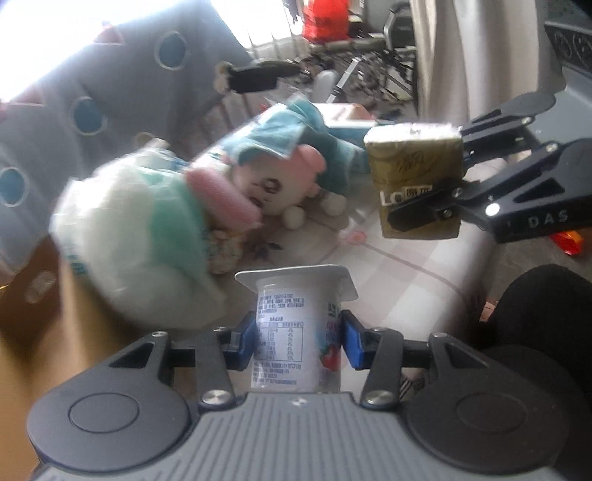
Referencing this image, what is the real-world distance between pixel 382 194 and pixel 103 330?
0.276 meters

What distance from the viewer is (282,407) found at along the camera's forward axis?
0.191 ft

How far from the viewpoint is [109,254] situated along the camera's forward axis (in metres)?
0.190

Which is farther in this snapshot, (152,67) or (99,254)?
(152,67)

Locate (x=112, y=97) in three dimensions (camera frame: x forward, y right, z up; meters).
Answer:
(1.001, -0.956, 0.806)

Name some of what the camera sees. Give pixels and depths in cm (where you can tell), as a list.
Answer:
- fuzzy pink plush doll (266,184)
- foil lid (302,274): 12.9 cm

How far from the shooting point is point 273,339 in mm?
119

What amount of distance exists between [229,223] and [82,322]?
17.5cm

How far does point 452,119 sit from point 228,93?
1235 millimetres

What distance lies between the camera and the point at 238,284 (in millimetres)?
278

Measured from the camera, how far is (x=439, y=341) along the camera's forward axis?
0.086 m

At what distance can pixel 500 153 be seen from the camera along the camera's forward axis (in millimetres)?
127

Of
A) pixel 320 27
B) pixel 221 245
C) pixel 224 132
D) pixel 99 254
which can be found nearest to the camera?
pixel 99 254

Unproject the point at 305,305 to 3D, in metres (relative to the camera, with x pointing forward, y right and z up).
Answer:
(0.123, 0.003, -0.023)

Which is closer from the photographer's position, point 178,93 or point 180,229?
point 180,229

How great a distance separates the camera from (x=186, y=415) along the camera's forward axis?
5.2 cm

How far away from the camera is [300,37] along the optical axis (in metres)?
1.460

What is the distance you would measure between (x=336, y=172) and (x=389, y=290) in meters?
0.141
